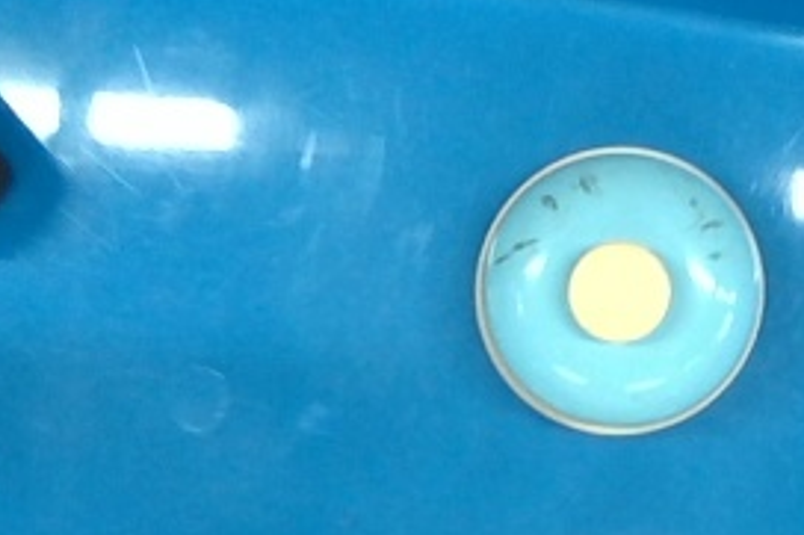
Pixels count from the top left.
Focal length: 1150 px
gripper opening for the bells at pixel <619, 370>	5.9 cm
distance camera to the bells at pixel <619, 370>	23.2 cm
